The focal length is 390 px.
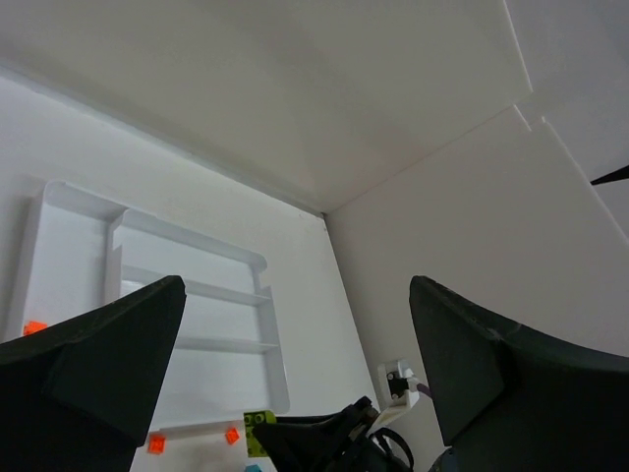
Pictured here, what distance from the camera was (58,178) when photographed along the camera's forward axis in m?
0.463

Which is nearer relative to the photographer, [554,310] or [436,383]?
[436,383]

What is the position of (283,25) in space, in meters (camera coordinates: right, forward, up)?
(-0.045, 0.516, 0.293)

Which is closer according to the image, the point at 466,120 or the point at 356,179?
the point at 466,120

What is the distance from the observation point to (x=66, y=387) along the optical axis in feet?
0.252

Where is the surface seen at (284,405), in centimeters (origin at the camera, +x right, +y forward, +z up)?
(-4.7, 56.4, -24.2)

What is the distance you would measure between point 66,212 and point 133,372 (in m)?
0.431

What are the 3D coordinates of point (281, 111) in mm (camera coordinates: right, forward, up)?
(-61, 663, 224)

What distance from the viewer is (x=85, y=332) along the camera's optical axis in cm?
8.7

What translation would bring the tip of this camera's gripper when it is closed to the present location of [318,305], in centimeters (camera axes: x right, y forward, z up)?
(1.1, 65.4, -11.7)

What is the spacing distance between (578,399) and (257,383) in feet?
1.859

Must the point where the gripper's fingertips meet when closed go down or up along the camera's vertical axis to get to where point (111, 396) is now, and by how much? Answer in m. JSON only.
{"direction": "down", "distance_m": 0.022}

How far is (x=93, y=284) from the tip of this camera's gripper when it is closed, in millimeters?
385

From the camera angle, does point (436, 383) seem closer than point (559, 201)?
Yes

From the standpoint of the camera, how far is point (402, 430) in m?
0.815

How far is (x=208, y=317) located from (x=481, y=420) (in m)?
0.509

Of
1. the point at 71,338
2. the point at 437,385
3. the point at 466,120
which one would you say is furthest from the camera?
the point at 466,120

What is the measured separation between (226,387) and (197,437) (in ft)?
0.249

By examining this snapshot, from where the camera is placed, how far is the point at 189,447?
448 millimetres

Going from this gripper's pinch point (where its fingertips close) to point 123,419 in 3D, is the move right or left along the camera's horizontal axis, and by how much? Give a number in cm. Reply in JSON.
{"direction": "left", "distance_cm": 4.5}

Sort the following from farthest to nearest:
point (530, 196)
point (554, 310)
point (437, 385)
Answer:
point (530, 196)
point (554, 310)
point (437, 385)

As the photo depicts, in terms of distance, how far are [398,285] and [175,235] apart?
0.530m

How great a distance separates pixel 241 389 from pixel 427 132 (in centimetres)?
62.3

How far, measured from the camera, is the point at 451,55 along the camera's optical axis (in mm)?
639

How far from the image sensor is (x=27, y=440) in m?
0.068

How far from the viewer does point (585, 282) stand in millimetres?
677

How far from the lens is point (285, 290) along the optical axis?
2.407ft
